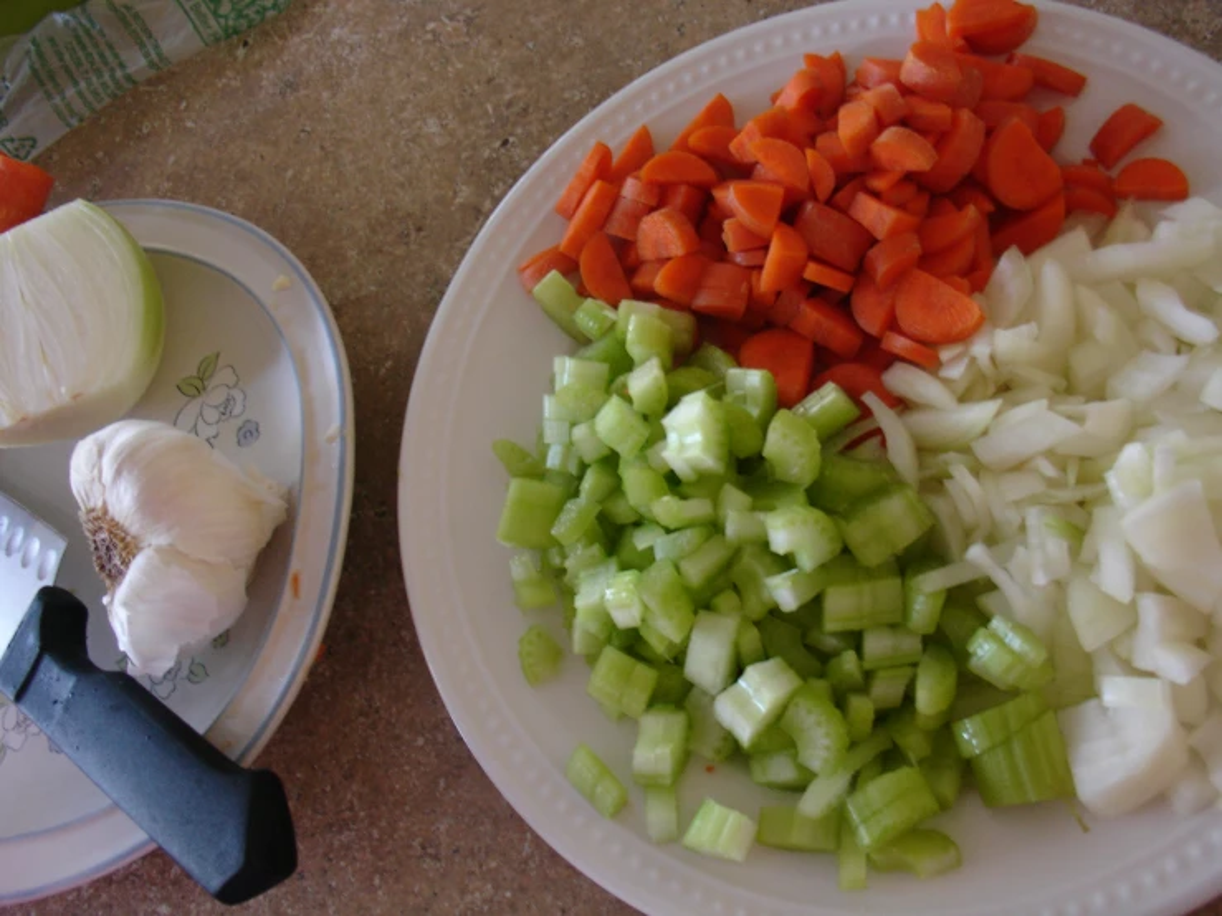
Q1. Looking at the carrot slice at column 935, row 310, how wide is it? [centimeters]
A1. 1.4

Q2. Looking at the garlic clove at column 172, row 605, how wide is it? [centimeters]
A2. 2.6

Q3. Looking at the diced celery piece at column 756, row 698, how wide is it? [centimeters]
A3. 1.2

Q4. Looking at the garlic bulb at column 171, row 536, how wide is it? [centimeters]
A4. 4.7

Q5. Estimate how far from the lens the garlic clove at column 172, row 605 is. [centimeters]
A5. 28.9

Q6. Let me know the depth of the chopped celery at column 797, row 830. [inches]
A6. 10.4

